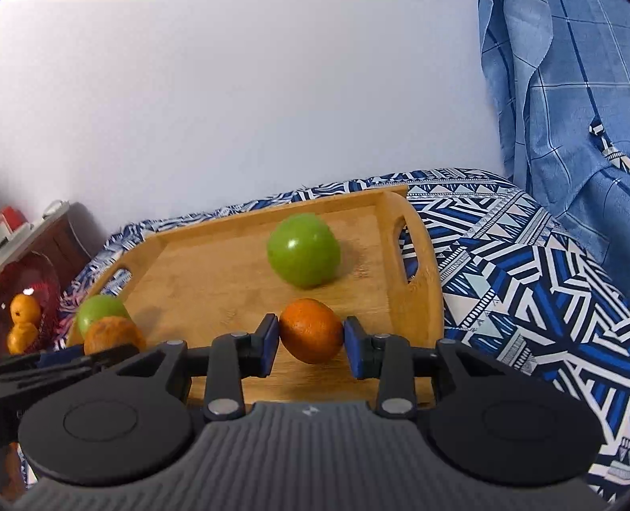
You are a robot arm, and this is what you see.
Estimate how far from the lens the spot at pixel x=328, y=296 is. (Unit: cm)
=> 23.6 centimetres
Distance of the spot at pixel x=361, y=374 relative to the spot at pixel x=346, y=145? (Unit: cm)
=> 45.3 centimetres
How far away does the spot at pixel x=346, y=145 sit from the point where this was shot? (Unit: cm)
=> 48.4 centimetres
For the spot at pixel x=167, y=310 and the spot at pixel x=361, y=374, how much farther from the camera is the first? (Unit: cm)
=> 17.6 centimetres
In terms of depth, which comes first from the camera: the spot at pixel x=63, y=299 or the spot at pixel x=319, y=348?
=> the spot at pixel x=319, y=348
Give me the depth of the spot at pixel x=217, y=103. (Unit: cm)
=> 44.6 centimetres
